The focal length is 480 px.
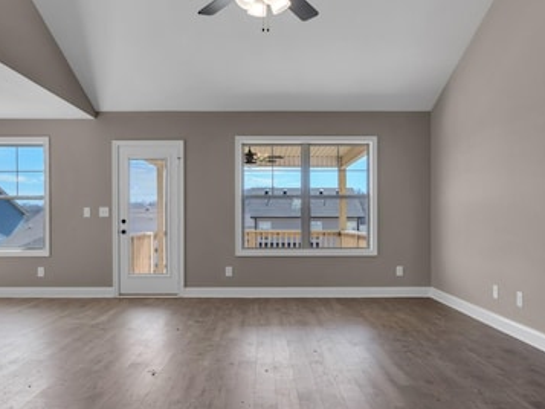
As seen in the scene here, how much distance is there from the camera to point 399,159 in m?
6.67

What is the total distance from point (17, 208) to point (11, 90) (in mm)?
2066

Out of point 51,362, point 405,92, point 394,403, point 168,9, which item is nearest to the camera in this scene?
point 394,403

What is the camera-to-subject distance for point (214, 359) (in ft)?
12.0

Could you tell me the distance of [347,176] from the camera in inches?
270

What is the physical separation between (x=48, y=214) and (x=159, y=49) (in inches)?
111

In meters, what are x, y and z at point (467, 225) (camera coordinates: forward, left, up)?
(5.45, -2.20, -0.24)

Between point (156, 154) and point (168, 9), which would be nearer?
point (168, 9)

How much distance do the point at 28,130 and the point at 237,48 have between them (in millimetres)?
3252

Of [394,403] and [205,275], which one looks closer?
[394,403]

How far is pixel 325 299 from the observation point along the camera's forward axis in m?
6.36

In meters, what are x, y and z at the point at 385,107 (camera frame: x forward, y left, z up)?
(6.62, -1.53, 1.31)

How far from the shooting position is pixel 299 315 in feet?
17.6

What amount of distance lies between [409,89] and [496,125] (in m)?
1.69

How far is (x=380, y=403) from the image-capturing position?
109 inches

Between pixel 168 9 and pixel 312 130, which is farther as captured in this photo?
pixel 312 130

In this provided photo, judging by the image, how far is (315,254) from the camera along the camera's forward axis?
6594 mm

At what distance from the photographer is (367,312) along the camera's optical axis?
218 inches

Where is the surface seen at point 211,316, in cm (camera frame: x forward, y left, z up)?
(525, 68, -125)

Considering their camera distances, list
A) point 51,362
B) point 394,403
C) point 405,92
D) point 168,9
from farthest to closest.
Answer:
point 405,92 > point 168,9 > point 51,362 > point 394,403

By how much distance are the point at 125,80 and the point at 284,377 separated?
14.1 ft

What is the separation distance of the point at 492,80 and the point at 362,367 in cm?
322

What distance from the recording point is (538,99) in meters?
4.09
